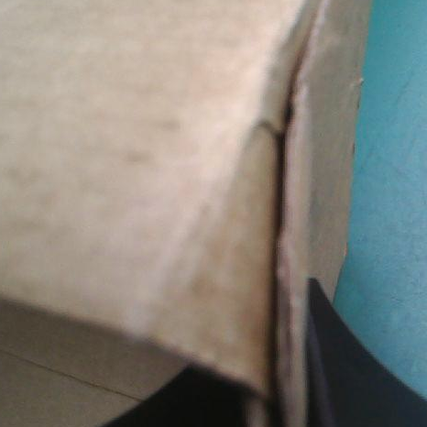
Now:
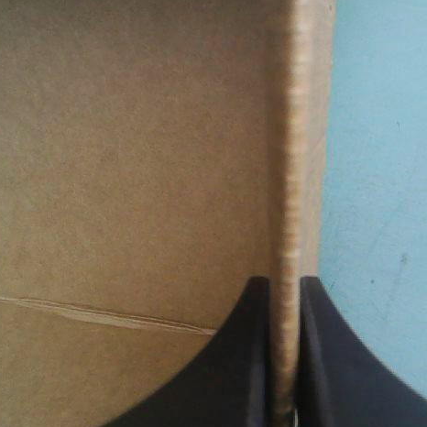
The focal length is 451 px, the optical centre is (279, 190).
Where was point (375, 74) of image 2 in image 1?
out of view
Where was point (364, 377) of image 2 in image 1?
on the gripper
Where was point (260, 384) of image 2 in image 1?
on the gripper
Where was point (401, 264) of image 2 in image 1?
out of view
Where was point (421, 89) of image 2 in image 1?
out of view
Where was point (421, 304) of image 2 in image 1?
out of view
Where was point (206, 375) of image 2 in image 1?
on the gripper
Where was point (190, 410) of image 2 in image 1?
on the gripper
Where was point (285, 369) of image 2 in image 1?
moved
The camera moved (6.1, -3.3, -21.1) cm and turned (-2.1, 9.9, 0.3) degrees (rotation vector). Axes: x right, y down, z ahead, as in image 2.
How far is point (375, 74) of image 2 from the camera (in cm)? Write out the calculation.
In image 1: out of view, so can't triangulate
Depth ≈ 49.5 cm
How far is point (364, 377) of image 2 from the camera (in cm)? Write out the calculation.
In image 1: it moves with the camera, so can't triangulate
Depth ≈ 7.5 cm
